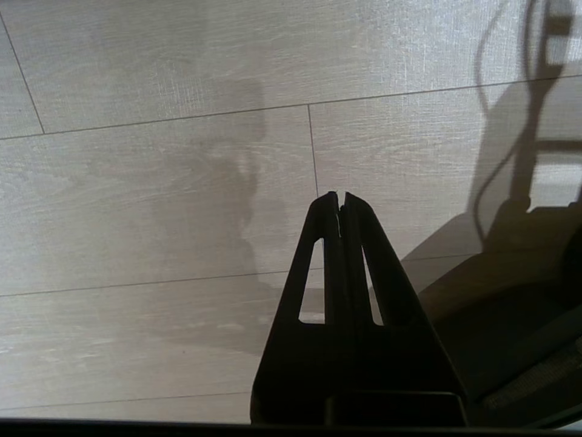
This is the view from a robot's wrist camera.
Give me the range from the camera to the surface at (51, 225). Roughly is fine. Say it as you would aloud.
four hundred eighty-two millimetres
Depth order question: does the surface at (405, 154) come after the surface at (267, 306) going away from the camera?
no
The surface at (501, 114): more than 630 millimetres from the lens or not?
no
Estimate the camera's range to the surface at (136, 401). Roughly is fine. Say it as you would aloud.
five hundred ninety-one millimetres
